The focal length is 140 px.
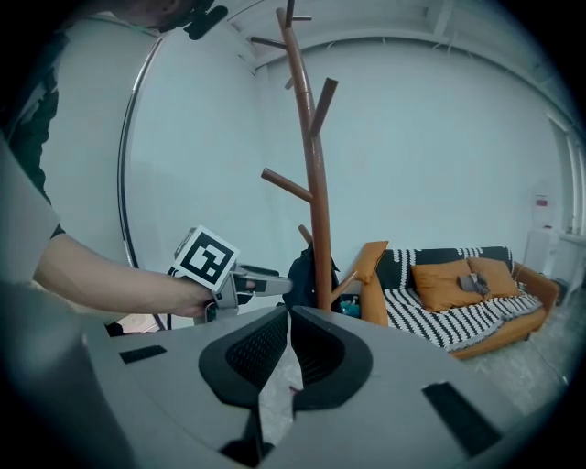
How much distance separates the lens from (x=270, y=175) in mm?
198

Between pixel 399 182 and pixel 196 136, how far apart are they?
1.35m

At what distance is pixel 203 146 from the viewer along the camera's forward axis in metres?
0.61

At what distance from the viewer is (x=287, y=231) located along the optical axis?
1243 millimetres

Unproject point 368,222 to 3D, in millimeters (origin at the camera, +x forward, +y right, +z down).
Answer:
(996, 599, -109)

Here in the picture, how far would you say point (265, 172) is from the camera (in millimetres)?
196

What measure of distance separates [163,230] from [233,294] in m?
0.56

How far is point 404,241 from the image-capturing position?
901 mm

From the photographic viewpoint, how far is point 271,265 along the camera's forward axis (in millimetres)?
1246

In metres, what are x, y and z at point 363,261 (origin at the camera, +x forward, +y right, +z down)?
(0.866, 0.481, 0.172)

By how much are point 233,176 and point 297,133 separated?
670 mm

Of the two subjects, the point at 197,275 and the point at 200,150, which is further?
the point at 200,150

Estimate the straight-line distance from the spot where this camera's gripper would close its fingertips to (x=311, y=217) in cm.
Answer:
15.5

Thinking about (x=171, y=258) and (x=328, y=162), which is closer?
(x=171, y=258)

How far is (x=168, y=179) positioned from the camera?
0.47 metres

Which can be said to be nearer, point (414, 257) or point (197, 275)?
point (197, 275)

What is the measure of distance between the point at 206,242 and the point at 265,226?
1007 mm

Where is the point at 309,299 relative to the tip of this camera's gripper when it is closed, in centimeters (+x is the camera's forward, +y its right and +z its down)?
(15.8, 4.2, 7.6)

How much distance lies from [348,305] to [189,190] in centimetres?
125.8

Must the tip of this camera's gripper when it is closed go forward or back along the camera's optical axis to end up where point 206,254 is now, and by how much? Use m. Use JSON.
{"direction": "forward", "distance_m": 0.054}

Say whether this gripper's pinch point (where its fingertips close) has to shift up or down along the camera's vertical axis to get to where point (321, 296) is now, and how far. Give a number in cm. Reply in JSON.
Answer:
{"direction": "down", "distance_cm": 6.3}

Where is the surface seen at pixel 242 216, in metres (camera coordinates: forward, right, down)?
(0.922, -0.344, -0.135)

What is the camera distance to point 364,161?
906 millimetres

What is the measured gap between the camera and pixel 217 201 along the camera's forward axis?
2.408ft

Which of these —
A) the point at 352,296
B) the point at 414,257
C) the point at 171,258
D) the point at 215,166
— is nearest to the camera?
the point at 171,258

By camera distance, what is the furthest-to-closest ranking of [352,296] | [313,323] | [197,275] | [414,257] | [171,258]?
[352,296] > [414,257] > [171,258] > [197,275] > [313,323]

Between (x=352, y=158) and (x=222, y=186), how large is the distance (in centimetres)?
95.3
